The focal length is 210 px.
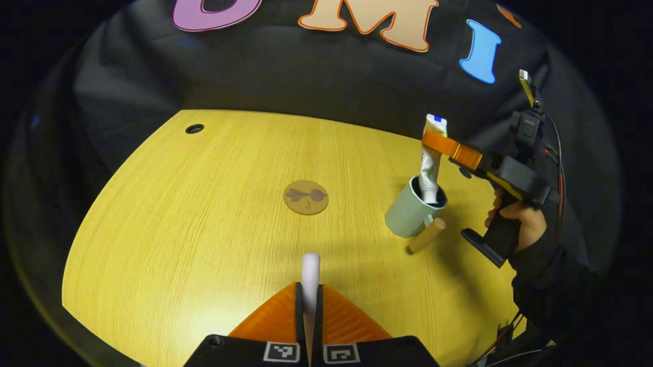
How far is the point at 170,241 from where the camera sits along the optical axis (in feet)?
0.82

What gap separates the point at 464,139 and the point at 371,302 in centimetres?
76.9

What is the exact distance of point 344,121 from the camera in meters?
0.67

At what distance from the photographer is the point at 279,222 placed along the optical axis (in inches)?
13.27

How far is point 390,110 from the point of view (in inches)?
24.08

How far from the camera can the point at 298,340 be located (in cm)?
6.7

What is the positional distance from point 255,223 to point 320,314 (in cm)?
25.7

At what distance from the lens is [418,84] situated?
52.3cm

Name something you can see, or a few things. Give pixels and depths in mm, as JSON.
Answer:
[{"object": "white toothpaste", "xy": [430, 165], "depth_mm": 282}, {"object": "yellow wooden desktop", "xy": [188, 225], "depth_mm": 284}, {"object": "pale cup", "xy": [410, 214], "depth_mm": 327}]

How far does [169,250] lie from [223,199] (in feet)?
0.47

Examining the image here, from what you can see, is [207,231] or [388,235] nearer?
[207,231]

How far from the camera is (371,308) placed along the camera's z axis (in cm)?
25.2

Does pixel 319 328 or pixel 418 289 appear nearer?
pixel 319 328

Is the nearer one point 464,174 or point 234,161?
point 234,161

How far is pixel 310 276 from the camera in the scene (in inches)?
5.17

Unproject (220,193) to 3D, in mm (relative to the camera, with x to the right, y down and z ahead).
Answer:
(-197, 19, 351)

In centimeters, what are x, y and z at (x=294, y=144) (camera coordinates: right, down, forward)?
(-8.3, -11.7, 52.9)

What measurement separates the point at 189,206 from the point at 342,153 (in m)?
0.39
